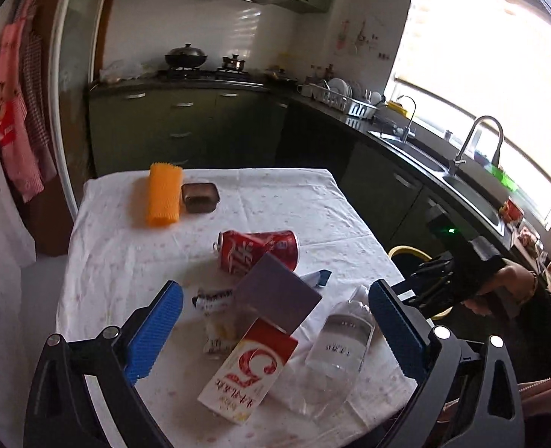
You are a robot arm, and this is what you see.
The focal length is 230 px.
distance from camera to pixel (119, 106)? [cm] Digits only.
102.7
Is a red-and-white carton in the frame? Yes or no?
yes
